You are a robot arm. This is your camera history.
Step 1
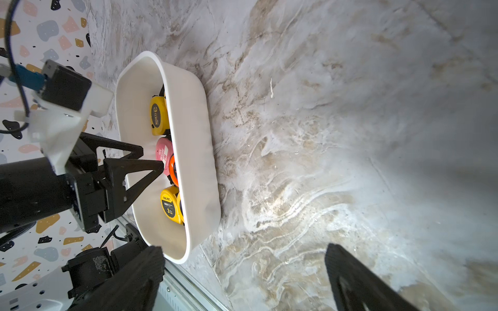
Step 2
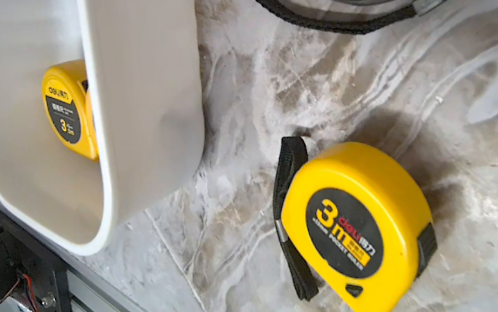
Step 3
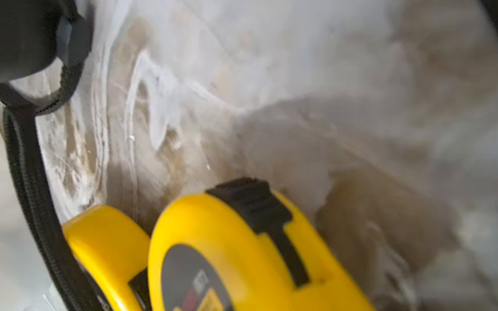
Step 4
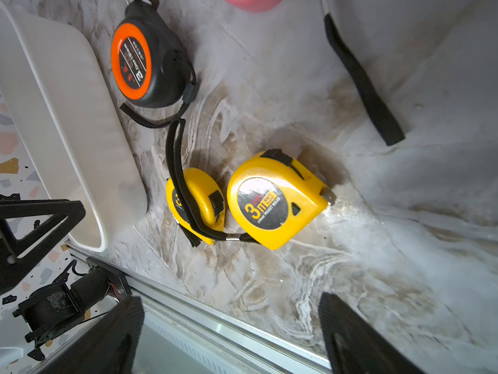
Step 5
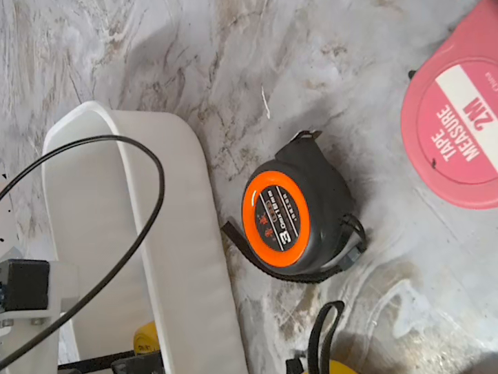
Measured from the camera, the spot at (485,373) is 7.5 inches away.
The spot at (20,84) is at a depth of 24.5 inches.
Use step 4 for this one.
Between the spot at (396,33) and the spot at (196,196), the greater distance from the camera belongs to the spot at (196,196).
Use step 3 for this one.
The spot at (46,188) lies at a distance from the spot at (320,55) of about 3.7 inches.
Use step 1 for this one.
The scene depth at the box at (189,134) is 7.9 inches.
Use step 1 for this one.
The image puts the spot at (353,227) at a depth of 5.9 inches.
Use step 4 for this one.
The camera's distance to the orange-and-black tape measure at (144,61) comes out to 5.3 inches.
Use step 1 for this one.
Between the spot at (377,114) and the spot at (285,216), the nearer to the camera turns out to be the spot at (377,114).
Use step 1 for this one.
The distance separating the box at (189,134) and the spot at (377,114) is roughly 7.0 inches.
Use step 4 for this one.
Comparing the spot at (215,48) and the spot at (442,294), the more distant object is the spot at (215,48).
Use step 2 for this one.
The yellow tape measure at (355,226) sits 6.2 inches from the camera.
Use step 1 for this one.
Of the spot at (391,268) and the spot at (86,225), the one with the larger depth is the spot at (86,225).
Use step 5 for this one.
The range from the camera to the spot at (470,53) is 6.2 inches.
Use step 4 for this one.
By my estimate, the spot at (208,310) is 10.6 inches from the camera.
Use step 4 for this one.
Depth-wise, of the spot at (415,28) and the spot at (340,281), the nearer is the spot at (415,28).
